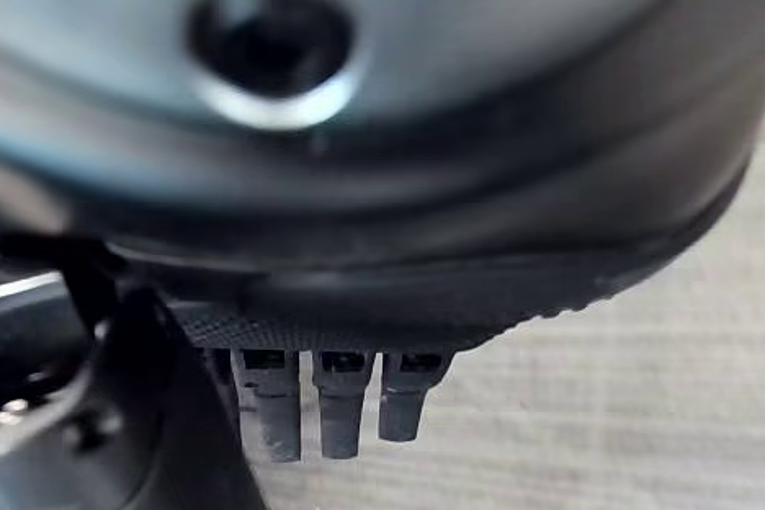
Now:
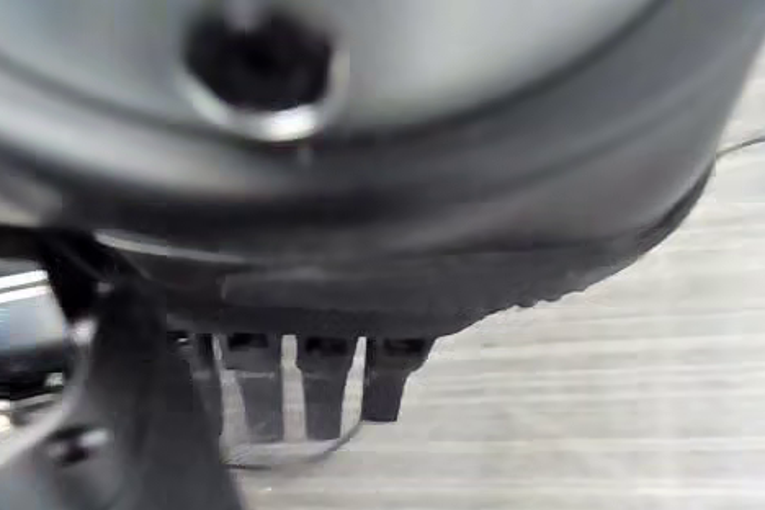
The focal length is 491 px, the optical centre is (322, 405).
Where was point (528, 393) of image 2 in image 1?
[479, 375]
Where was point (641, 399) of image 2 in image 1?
[573, 388]
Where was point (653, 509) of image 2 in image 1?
[566, 486]
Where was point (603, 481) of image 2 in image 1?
[528, 457]
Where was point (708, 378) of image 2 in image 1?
[637, 374]
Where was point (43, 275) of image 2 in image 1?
moved
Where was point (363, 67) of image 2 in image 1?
moved
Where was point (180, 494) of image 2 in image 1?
on the gripper
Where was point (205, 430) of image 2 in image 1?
on the gripper
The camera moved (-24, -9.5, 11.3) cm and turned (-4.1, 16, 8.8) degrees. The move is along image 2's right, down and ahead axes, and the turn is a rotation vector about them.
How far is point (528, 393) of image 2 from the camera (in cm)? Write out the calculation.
Match in image 1: (479, 375)
Lens distortion: small
With the camera's turn undone = (479, 375) rotated by (4.1, -16, -8.8) degrees = (329, 329)
Shift in x = 329 - 528 = -199 px
Pixels from centre = 329 - 322 = 7 px
Depth = (focal length · move right - pixels from centre · move ahead) / shift = (491 · (-24) - 7 · 11.3) / (-199) = (-11784 - 79.1) / (-199) = -11863.1 / (-199) = 59.6 cm
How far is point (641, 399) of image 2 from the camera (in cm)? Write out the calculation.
Match in image 1: (573, 388)
Lens distortion: small
With the camera's turn undone = (573, 388) rotated by (4.1, -16, -8.8) degrees = (412, 331)
Shift in x = 412 - 641 = -229 px
Pixels from centre = 412 - 322 = 90 px
Depth = (focal length · move right - pixels from centre · move ahead) / shift = (491 · (-24) - 90 · 11.3) / (-229) = (-11784 - 1017) / (-229) = -12801 / (-229) = 55.9 cm
